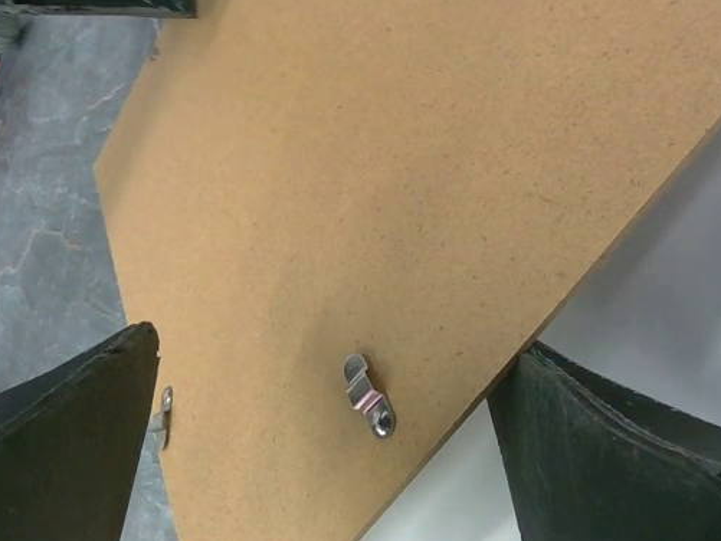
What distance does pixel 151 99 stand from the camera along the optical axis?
0.312 meters

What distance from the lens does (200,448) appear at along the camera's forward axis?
203 millimetres

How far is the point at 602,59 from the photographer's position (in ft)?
0.434

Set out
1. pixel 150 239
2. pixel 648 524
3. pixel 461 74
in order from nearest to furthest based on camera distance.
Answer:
pixel 648 524, pixel 461 74, pixel 150 239

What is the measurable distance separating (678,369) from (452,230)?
0.214 ft

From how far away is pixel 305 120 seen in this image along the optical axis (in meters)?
0.206

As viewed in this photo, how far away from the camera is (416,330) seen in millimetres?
149

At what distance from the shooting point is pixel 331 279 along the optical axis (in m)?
0.176

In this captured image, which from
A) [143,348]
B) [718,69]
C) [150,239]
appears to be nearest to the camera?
[718,69]

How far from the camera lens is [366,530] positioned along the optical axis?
0.482ft

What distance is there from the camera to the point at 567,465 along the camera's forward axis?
0.101 m

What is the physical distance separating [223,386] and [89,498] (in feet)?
0.316

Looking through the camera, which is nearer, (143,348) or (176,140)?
(143,348)

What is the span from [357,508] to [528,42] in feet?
0.384

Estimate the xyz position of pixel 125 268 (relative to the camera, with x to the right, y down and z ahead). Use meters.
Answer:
(-0.111, -0.001, 0.287)

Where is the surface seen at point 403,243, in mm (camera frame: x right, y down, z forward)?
(11, -7, 160)

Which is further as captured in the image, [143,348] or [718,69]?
[143,348]

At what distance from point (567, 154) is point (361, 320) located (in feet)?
0.213

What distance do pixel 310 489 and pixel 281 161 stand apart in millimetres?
107

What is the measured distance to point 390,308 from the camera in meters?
0.157

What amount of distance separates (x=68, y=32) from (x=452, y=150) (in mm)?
392

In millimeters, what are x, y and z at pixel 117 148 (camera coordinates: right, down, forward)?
(-135, -67, 335)

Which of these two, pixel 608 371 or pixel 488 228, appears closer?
pixel 488 228
